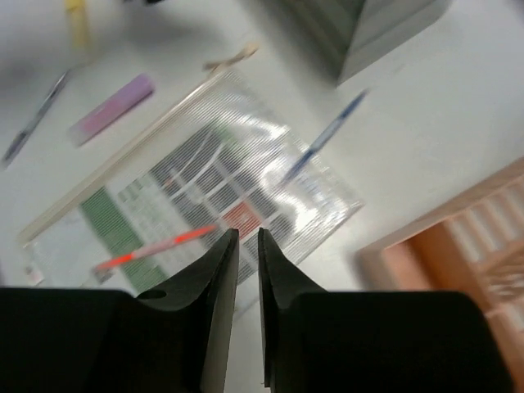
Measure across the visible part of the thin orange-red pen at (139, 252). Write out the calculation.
True span ≈ 14.5 cm
Endpoints: (94, 268), (215, 228)
Span in pixels = √((215 - 94)² + (268 - 228)²) = 127 px
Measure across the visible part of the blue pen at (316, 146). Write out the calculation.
True span ≈ 15.9 cm
Endpoints: (280, 186), (368, 90)
Span in pixels = √((368 - 280)² + (186 - 90)²) = 130 px
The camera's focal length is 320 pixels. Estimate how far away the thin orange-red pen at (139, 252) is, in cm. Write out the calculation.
Depth = focal length · true span / span in pixels = 320 · 14.5 / 127 = 36.5 cm
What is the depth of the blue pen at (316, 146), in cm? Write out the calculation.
Depth = focal length · true span / span in pixels = 320 · 15.9 / 130 = 39.1 cm
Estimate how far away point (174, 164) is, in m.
0.378
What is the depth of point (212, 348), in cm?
7.9
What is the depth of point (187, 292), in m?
0.078
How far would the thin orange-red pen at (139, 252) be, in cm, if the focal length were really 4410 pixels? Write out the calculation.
Depth = focal length · true span / span in pixels = 4410 · 14.5 / 127 = 503.5 cm
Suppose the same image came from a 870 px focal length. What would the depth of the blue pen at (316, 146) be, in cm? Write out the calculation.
Depth = focal length · true span / span in pixels = 870 · 15.9 / 130 = 106.4 cm
